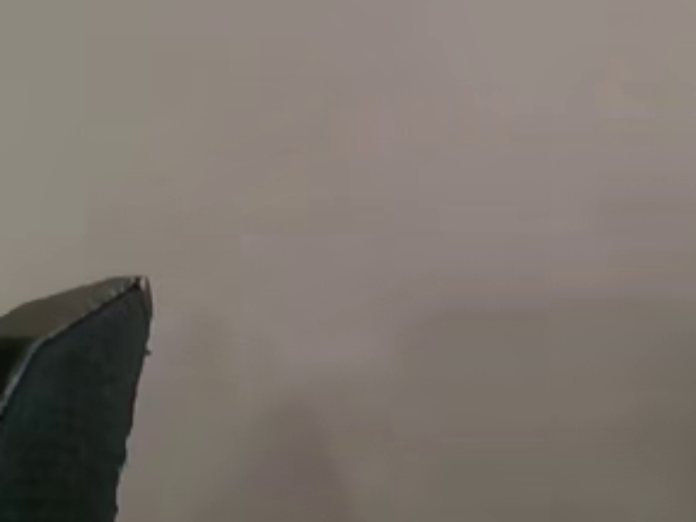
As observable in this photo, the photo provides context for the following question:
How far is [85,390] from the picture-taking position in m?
0.084

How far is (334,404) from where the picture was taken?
0.133 m

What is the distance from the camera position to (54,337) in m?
0.078

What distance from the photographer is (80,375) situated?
0.275 feet

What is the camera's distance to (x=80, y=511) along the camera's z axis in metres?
0.082

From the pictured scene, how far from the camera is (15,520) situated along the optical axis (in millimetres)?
70
